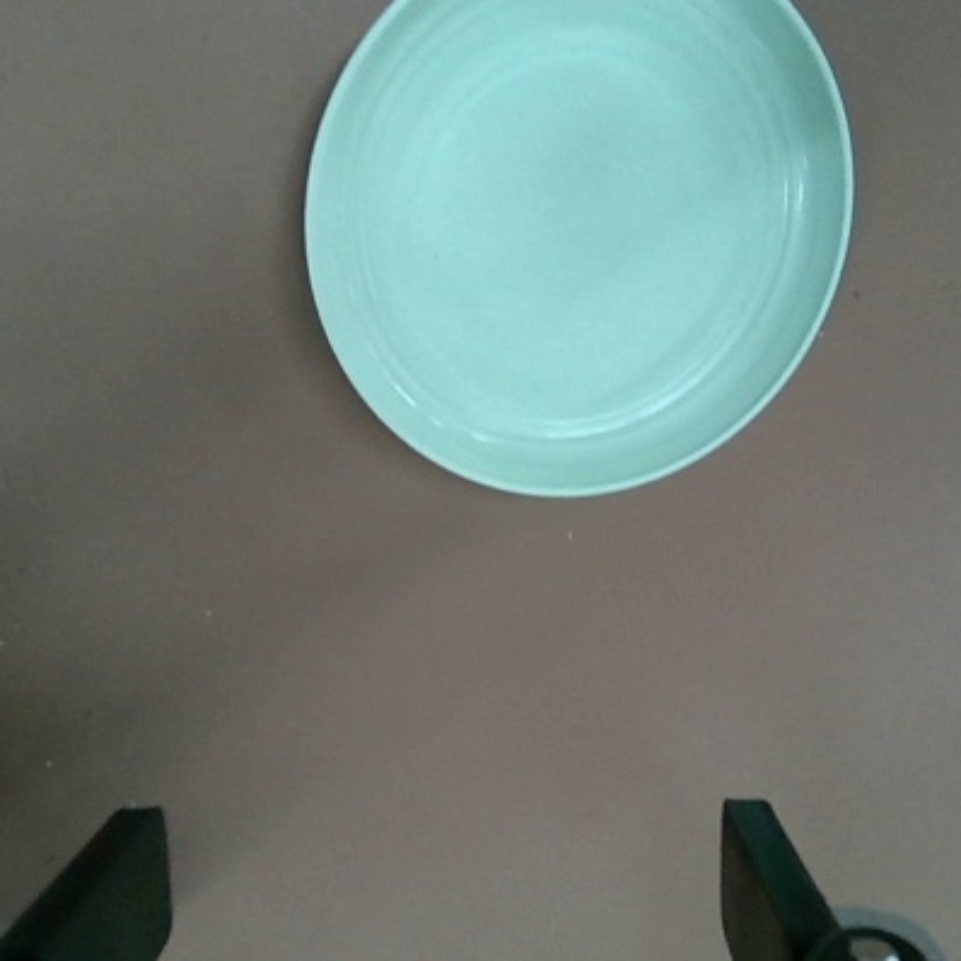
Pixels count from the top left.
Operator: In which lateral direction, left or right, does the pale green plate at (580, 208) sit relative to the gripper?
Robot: Right.
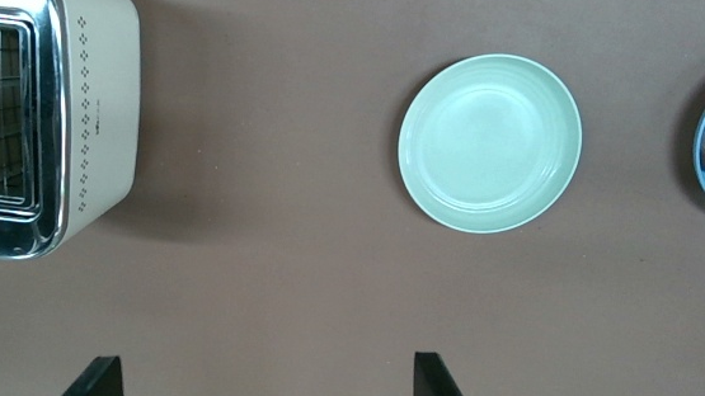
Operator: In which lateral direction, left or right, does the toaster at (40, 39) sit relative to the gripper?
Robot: Left.
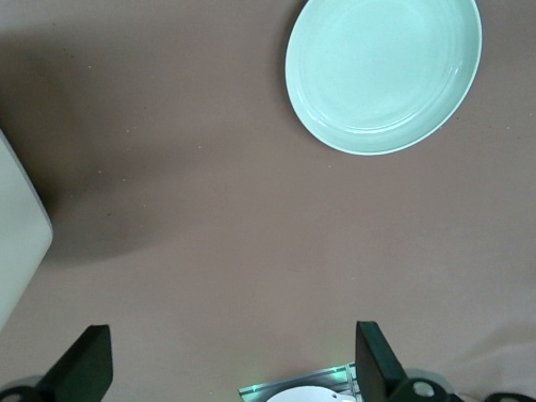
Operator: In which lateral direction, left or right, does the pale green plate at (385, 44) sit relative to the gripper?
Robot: Right.
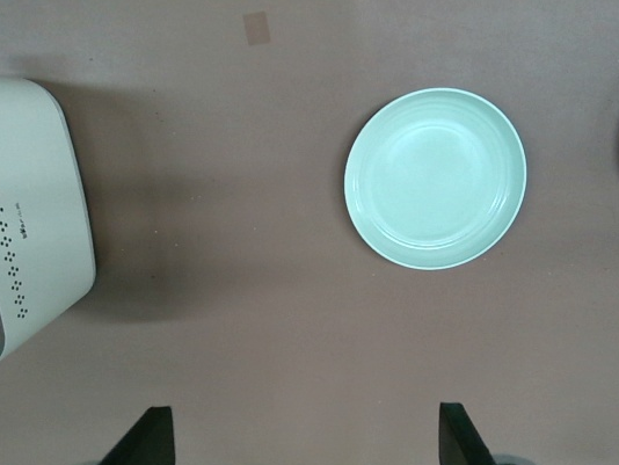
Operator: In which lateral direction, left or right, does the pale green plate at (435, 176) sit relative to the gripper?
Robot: Right.
